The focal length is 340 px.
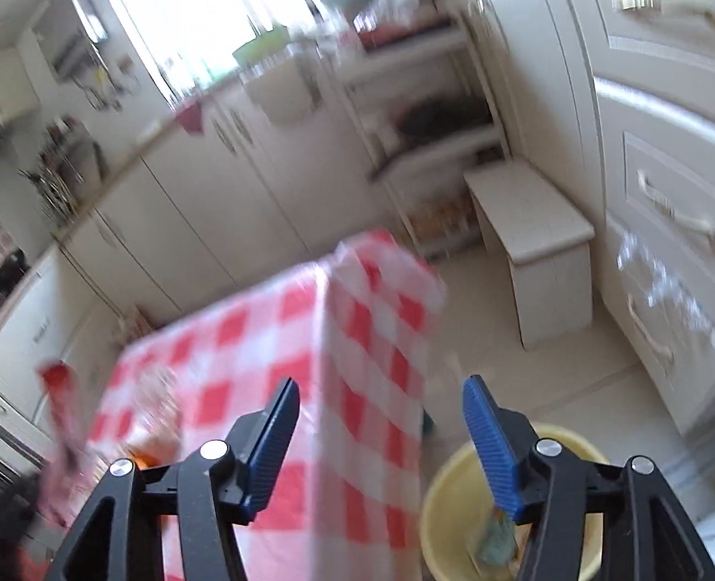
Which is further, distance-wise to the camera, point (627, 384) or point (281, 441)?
point (627, 384)

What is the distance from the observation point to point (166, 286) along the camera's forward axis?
54.33 inches

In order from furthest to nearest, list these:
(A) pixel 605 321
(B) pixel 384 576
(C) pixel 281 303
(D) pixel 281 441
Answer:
(A) pixel 605 321 > (C) pixel 281 303 > (B) pixel 384 576 > (D) pixel 281 441

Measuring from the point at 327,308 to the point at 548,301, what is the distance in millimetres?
459

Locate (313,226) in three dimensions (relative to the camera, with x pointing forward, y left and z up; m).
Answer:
(1.217, 0.165, 0.234)

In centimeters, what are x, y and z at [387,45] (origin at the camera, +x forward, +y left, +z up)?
(66.5, -6.2, 60.6)

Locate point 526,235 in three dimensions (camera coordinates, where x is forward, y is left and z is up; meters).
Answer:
(0.548, -0.305, 0.103)

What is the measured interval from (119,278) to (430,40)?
158.1cm

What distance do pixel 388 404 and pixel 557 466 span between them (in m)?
0.372

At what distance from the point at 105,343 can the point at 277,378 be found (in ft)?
5.110

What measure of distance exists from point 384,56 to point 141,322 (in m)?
1.502

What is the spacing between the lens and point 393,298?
531 mm

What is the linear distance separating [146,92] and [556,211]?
1.875 metres

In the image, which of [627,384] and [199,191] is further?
[199,191]

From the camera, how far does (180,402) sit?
366 millimetres

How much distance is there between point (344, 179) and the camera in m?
1.097

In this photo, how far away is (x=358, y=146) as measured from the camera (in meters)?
1.020

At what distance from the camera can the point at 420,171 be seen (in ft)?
2.862

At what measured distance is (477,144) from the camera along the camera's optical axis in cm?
78.6

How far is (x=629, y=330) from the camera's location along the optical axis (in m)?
0.459

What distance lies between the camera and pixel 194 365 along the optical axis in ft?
1.336

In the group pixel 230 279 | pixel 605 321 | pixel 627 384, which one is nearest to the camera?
pixel 627 384

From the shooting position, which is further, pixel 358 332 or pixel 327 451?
pixel 358 332
